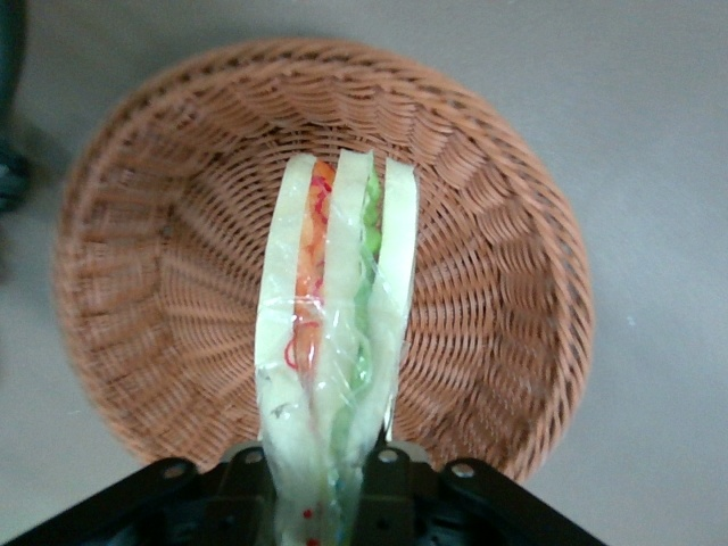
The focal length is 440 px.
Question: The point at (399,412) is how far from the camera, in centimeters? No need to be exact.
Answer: Roughly 29 centimeters.

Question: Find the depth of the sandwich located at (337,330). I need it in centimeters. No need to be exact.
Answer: Close to 13 centimeters.

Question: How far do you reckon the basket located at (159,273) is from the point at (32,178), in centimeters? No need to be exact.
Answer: Somewhere around 10 centimeters.

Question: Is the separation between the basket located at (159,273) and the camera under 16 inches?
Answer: Yes.

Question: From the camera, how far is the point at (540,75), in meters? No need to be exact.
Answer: Roughly 0.23 meters from the viewpoint.

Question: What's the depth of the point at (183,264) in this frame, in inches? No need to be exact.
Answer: 11 inches or so.

